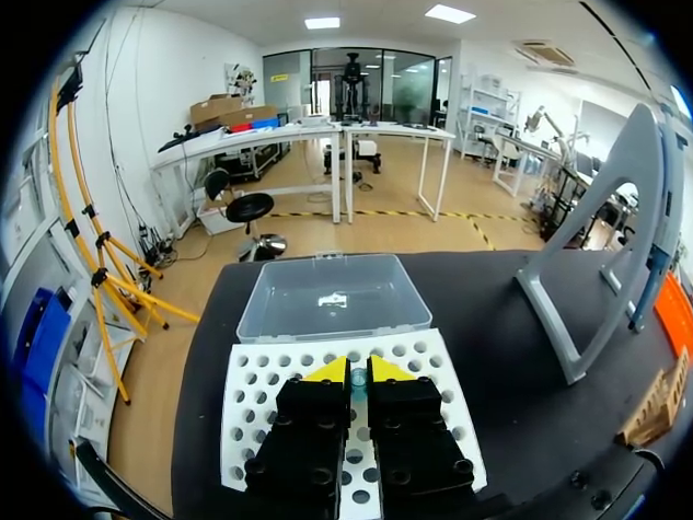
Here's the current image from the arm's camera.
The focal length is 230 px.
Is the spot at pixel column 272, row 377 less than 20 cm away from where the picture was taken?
Yes
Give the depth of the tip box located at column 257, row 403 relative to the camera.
9.7 cm
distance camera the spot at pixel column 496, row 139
294.6 cm
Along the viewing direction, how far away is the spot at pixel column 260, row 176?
270.7 cm
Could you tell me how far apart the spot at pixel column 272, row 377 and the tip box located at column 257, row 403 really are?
1.8 cm
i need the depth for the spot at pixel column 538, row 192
224.4 cm
